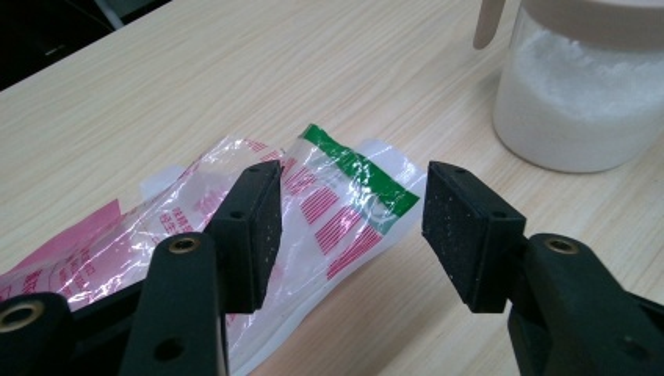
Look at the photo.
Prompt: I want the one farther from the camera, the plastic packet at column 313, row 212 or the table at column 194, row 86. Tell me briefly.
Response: The table, I'd say.

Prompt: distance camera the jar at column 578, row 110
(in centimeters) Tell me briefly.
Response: Estimated at 15.3 centimetres.

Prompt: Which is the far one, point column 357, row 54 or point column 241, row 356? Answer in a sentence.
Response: Point column 357, row 54 is farther.

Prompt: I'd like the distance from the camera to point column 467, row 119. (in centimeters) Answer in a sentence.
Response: Its depth is about 22.0 centimetres.

